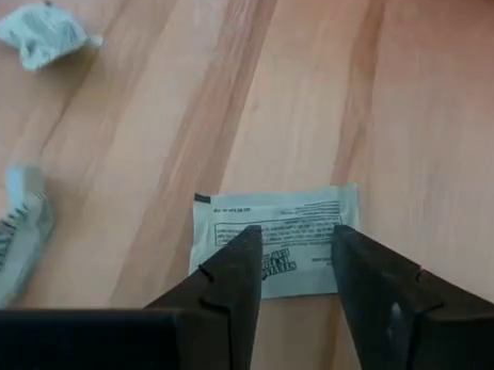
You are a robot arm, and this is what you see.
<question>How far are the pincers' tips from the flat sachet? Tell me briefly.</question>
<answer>I'd put it at 0.4 inches.</answer>
